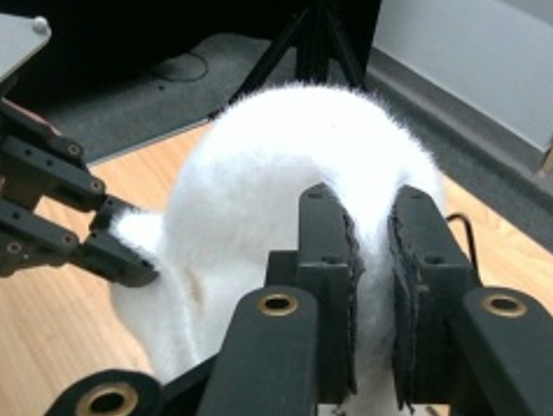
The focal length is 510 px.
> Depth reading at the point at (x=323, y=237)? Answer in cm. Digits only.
9
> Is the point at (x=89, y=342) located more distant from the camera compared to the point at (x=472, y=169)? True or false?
False
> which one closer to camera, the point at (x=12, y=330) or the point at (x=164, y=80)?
point at (x=12, y=330)
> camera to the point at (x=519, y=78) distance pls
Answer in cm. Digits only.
137
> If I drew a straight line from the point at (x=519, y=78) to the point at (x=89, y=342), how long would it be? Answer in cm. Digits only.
136
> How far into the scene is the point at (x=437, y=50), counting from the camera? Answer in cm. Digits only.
156
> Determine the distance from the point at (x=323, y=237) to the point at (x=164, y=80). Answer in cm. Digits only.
178
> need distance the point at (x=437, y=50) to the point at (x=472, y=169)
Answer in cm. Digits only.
40
